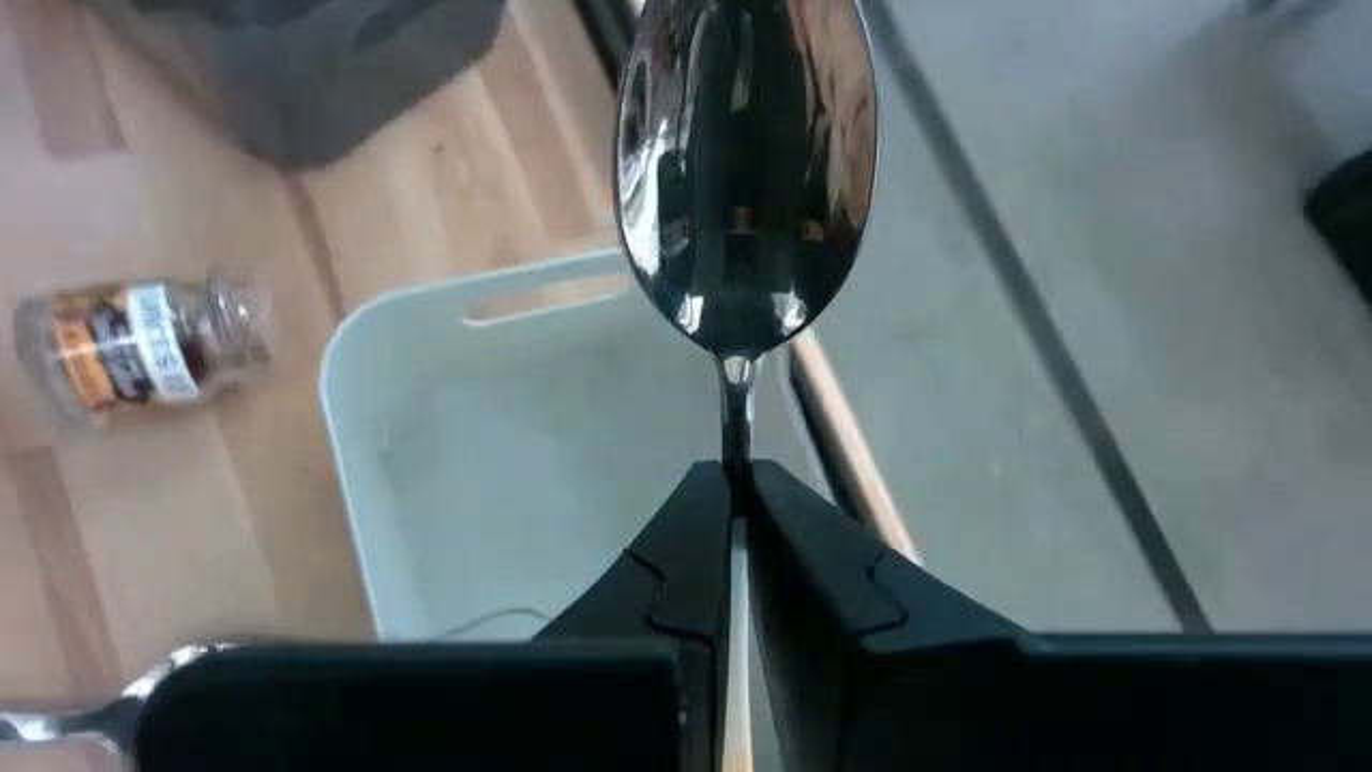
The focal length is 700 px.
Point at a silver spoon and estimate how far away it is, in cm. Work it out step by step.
Pixel: (744, 159)
Opposite edges: (622, 236), (860, 236)
Span in pixels = 860 - 622 = 238 px
True span ≈ 3.3 cm
Distance from the camera = focal length * true span / span in pixels = 700 * 3.3 / 238 = 9.7 cm
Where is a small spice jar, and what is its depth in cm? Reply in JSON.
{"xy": [148, 339], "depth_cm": 19.8}
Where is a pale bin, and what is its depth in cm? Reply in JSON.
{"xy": [539, 459], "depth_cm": 26.0}
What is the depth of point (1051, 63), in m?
1.76
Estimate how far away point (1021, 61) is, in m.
1.73
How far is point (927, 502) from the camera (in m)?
1.28
